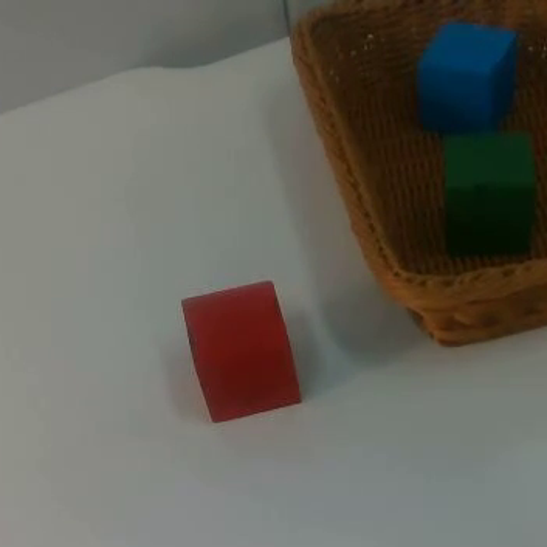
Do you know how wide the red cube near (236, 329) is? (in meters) 0.048 m.
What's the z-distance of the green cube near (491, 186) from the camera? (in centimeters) 51.6 cm.
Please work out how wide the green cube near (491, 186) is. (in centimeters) 4.9 cm.
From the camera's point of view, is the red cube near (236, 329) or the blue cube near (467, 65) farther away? The blue cube.
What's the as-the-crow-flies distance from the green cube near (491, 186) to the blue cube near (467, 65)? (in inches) 4.6 in.
